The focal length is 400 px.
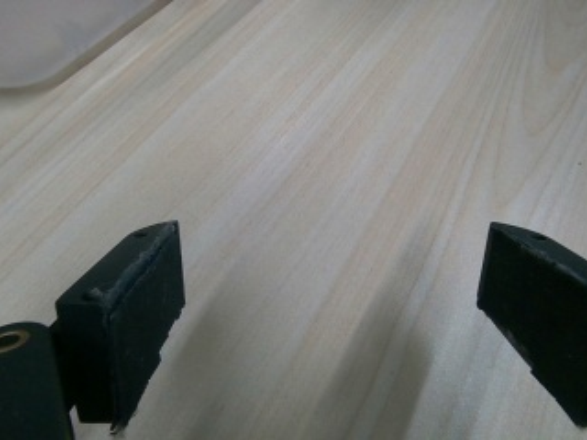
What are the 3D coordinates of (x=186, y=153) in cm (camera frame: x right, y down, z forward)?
(-3.8, -2.4, 14.1)

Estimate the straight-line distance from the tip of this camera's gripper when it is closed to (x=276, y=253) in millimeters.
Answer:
21

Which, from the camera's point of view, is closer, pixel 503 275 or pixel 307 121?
pixel 503 275

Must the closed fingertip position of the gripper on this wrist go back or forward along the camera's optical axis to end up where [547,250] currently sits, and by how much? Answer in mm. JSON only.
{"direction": "back", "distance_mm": 37}

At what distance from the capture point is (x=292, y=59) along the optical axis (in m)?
0.17

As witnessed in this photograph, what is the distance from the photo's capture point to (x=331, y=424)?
10.5 centimetres

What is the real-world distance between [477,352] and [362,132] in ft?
0.28

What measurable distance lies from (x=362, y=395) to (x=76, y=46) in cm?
15.4

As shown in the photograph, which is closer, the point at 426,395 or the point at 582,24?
the point at 426,395

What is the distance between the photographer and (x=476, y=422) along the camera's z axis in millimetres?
108

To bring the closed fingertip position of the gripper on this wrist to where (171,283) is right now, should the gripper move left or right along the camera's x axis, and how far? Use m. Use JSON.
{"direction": "left", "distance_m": 0.036}

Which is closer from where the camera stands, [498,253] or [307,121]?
[498,253]

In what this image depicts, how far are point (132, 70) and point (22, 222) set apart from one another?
0.07 metres

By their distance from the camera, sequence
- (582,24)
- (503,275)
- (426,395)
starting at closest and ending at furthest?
1. (503,275)
2. (426,395)
3. (582,24)

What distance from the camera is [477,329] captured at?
0.12 m

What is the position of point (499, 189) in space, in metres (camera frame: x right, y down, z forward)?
(0.075, -0.011, 0.143)

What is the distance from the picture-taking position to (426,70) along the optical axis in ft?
0.55

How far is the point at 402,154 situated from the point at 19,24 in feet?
0.43

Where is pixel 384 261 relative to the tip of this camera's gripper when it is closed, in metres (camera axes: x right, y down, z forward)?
(0.018, 0.006, 0.014)

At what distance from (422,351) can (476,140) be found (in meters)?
0.09

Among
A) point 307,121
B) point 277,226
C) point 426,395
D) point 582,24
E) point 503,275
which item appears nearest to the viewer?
point 503,275

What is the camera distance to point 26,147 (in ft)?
0.45

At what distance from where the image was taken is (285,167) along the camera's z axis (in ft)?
0.46

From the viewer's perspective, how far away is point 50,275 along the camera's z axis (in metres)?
0.12

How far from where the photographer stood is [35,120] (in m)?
0.14

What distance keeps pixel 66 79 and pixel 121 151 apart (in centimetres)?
4.1

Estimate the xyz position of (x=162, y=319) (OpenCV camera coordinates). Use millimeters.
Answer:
(-26, 20, 79)
